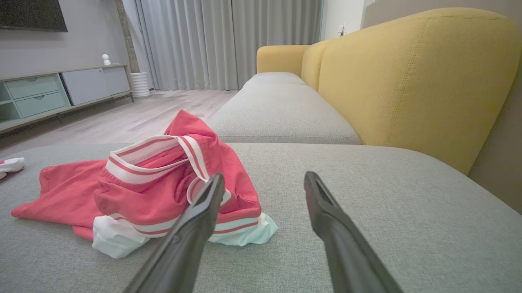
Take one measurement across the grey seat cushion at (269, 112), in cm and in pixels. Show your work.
Physical size ~ 50.2 cm
Opposite edges: (216, 112), (339, 114)
Apparent size = sqrt((339 - 216)**2 + (114 - 112)**2) = 123 px
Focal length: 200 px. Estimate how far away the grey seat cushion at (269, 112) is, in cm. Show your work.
Distance = focal length * physical size / apparent size = 200 * 50.2 / 123 = 81.6 cm
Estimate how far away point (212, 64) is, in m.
3.535
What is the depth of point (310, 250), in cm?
21.1
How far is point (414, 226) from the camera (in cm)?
23.6
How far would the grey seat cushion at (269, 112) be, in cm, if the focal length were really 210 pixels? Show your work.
Distance = focal length * physical size / apparent size = 210 * 50.2 / 123 = 85.7 cm
